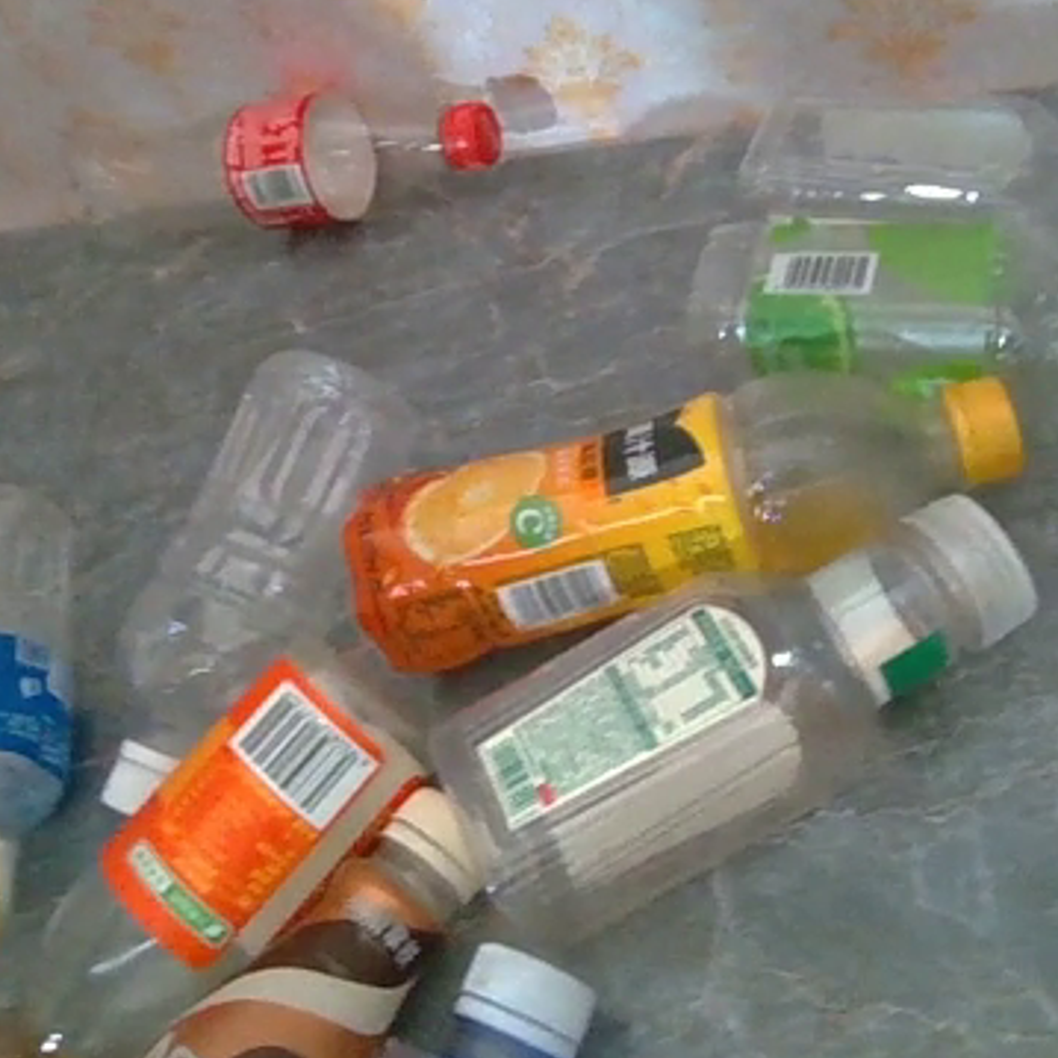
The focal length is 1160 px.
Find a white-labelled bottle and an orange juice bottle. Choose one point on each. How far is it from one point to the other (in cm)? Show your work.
White-labelled bottle: at (699, 741), depth ≈ 28.3 cm
Orange juice bottle: at (611, 534), depth ≈ 33.6 cm
Offset in the image plane ≈ 4.9 cm
Depth offset = 33.6 - 28.3 = 5.3 cm
Distance = √(offset in the image plane² + depth offset²) = √(4.9² + 5.3²) = 7.2 cm
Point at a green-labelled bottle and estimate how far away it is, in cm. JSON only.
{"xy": [906, 287], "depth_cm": 35.0}
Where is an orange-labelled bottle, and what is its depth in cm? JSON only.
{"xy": [231, 829], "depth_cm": 31.3}
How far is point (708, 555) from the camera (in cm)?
33.1
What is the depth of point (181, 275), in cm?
59.6
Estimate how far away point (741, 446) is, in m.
0.330
